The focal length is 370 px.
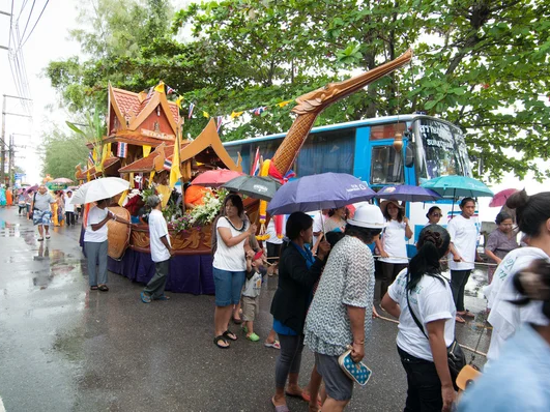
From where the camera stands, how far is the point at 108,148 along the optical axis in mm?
9838

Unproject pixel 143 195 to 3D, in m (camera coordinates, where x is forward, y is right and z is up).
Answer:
(7.20, -2.53, 0.21)

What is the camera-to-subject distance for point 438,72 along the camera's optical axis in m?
7.09

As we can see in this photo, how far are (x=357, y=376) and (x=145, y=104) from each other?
929 centimetres

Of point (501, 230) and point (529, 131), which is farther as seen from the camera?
point (529, 131)

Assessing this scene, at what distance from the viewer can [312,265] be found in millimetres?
2694

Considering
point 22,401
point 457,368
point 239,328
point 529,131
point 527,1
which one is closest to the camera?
point 457,368

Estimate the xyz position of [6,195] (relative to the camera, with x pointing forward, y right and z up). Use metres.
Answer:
(33.97, -24.24, 0.98)

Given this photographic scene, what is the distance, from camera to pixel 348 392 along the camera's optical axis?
2.35 meters

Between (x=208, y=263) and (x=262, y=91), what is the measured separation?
585 centimetres

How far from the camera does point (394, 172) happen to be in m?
8.01

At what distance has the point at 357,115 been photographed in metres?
11.5

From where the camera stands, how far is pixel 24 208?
24.5 meters

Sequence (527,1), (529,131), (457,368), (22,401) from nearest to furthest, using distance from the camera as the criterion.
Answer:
(457,368) → (22,401) → (527,1) → (529,131)

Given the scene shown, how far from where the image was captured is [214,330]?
4478 mm

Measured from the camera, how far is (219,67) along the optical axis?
12838mm

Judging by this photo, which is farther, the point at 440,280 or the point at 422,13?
the point at 422,13

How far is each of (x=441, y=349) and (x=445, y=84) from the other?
6.02 m

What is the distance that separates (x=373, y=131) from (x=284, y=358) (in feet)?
22.0

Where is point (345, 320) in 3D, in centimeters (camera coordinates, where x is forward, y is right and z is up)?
(232, 44, -72)

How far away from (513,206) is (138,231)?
5.90m

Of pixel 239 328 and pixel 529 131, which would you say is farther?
pixel 529 131

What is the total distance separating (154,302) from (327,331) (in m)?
4.11
